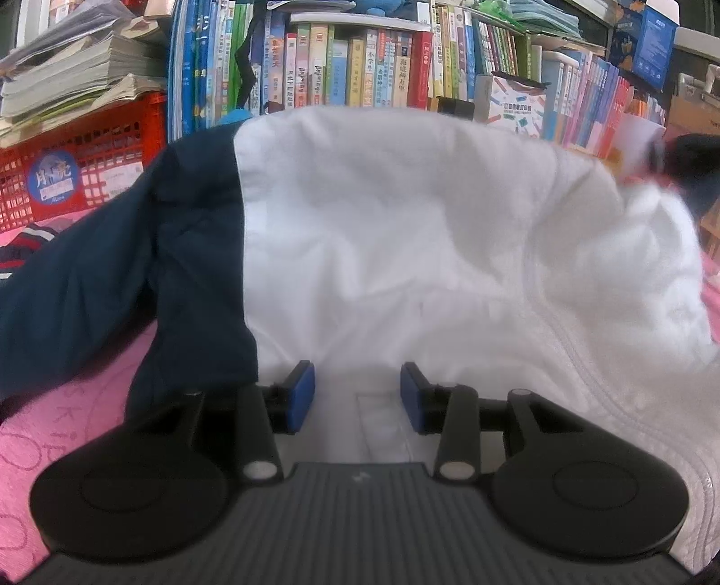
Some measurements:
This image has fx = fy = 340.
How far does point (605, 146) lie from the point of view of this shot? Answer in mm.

547 mm

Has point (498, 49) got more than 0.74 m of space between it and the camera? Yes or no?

No

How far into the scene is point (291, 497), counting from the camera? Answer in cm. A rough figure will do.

5 cm

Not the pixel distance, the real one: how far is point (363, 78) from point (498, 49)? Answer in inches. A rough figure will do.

10 in

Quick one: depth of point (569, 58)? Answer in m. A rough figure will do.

0.41 m

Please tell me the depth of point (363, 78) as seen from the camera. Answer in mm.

410 mm

